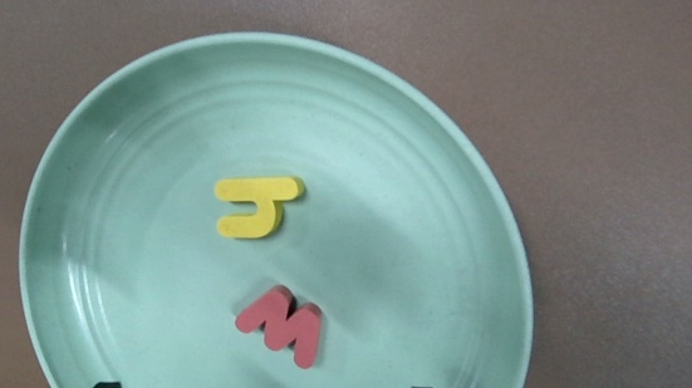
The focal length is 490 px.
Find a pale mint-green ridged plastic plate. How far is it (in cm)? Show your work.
Location: (398, 240)
Endpoints: (21, 278), (529, 278)
Apparent span = 529 - 21 = 508 px
Actual span: about 19.5 cm
Depth = focal length * actual span / apparent span = 490 * 19.5 / 508 = 18.8 cm
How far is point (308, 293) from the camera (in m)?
0.199
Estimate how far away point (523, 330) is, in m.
0.158
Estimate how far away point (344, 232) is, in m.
0.190
